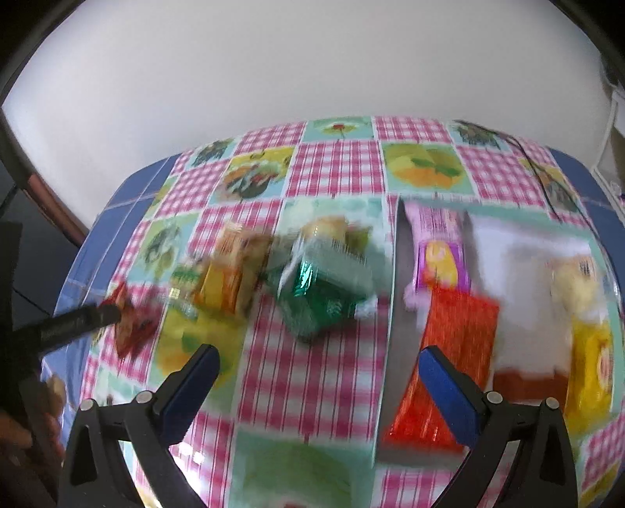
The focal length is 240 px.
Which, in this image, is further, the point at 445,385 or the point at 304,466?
the point at 304,466

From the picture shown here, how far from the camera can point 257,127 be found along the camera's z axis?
394mm

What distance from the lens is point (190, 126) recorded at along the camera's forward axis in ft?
1.304

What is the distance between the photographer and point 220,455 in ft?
0.485

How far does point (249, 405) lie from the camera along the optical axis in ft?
0.561

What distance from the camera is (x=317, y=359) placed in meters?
0.183

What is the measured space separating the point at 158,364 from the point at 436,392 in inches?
9.89

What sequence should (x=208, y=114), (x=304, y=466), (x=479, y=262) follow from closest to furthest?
(x=304, y=466) < (x=479, y=262) < (x=208, y=114)

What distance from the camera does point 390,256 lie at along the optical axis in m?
0.218

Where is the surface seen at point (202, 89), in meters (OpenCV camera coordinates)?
(-0.225, -0.367, 0.329)

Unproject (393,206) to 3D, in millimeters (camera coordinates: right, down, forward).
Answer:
(83, -75, 246)

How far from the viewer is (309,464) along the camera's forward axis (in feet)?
0.458

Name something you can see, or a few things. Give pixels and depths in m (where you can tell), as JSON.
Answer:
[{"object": "round bun", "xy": [573, 285]}, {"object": "pink-purple packet", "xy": [439, 250], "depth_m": 0.167}, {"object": "black cable", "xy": [536, 169]}, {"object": "tray", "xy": [396, 312]}, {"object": "white wall", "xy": [312, 59]}, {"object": "orange-red packet", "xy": [463, 332], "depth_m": 0.140}]

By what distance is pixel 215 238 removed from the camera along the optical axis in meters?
0.273

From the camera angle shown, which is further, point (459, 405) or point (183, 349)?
point (183, 349)

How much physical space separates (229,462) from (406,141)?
1.424 feet

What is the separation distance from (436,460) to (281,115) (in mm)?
521

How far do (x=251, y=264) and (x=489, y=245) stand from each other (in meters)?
0.236
